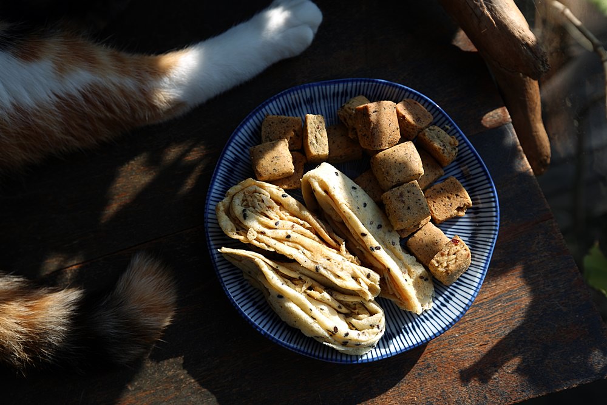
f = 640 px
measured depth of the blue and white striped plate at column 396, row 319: 42 centimeters
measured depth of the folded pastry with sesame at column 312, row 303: 40 centimeters
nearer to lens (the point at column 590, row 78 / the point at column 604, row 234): The point at column 590, row 78
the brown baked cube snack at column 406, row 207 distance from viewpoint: 40 centimeters
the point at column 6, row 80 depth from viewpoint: 40 centimeters
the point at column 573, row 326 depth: 43 centimeters
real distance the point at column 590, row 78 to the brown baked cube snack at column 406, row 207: 17 centimeters
